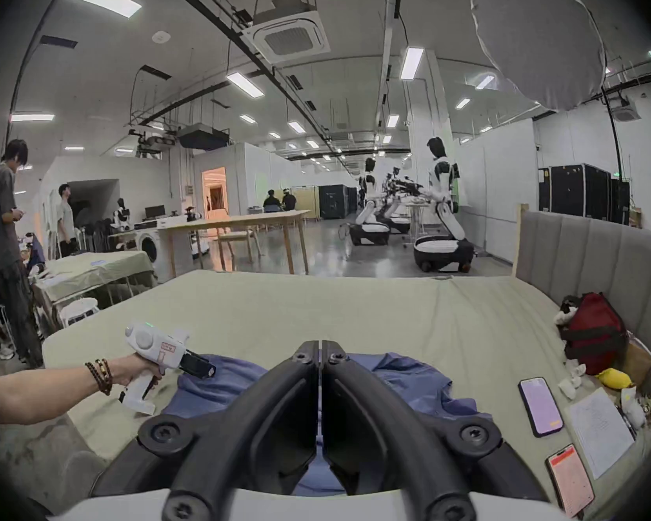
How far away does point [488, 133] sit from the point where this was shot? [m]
Looks like 2.159 m.
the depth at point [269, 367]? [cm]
Estimated at 51.1 cm.
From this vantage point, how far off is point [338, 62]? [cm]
Estimated at 481.9 cm.
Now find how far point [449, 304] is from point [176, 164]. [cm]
Around 864.5 cm, point to point.
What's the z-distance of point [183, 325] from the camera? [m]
That's 0.694 m.
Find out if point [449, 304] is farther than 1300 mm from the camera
no
